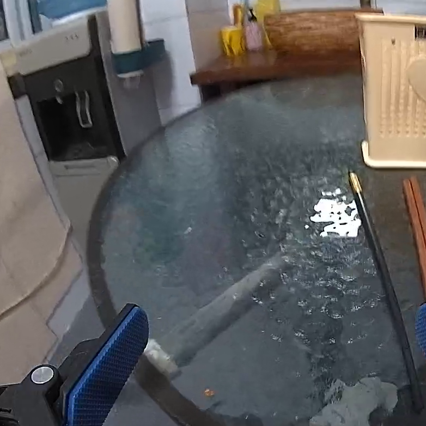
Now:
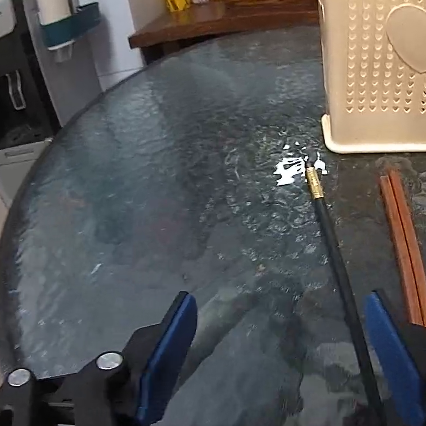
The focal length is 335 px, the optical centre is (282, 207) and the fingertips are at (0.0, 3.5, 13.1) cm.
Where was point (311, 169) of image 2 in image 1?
[352, 174]
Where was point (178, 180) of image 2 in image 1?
[233, 201]
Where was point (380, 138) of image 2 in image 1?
[404, 156]
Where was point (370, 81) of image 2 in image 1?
[397, 113]
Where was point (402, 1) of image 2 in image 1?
[418, 54]
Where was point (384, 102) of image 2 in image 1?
[407, 129]
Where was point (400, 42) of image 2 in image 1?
[417, 84]
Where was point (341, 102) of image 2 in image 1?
[375, 129]
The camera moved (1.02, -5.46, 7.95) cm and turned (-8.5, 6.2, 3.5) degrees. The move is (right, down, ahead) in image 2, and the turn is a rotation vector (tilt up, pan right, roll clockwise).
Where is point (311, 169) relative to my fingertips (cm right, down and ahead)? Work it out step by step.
Same point in image 1: (352, 174)
Lens distortion: small
With the camera's turn undone = (352, 174) rotated by (8.5, -6.2, -3.5) degrees = (312, 120)
Parallax in y = 120 - 169 = -49 px
Pixels from centre = 120 - 207 = -87 px
Depth = (focal length × move down - pixels from centre × move ahead) / parallax = (335 × (-5.46) - (-87) × 7.95) / (-49) = (-1829.1 - (-691.65)) / (-49) = -1137.45 / (-49) = 23.2 cm
Right of the camera = (x - centre x) × depth / focal length = (311 - 282) × 23.2 / 335 = 2.0 cm
Down from the camera = (y - centre y) × depth / focal length = (169 - 207) × 23.2 / 335 = -2.6 cm
Offset = (right, down, depth) - fingertips = (2.0, -2.6, 23.2) - (0.0, 3.5, 13.1) = (2.0, -6.1, 10.1) cm
Between the fingers? no
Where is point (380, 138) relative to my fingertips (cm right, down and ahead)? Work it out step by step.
Same point in image 1: (404, 156)
Lens distortion: small
With the camera's turn undone = (404, 156) rotated by (8.5, -6.2, -3.5) degrees = (363, 100)
Parallax in y = 100 - 138 = -38 px
Pixels from centre = 100 - 207 = -107 px
Depth = (focal length × move down - pixels from centre × move ahead) / parallax = (335 × (-5.46) - (-107) × 7.95) / (-38) = (-1829.1 - (-850.65)) / (-38) = -978.45 / (-38) = 25.7 cm
Right of the camera ≈ 7.9 cm
Down from the camera ≈ -5.6 cm
Offset = (right, down, depth) - fingertips = (7.9, -5.6, 25.7) - (0.0, 3.5, 13.1) = (7.9, -9.1, 12.6) cm
Between the fingers? no
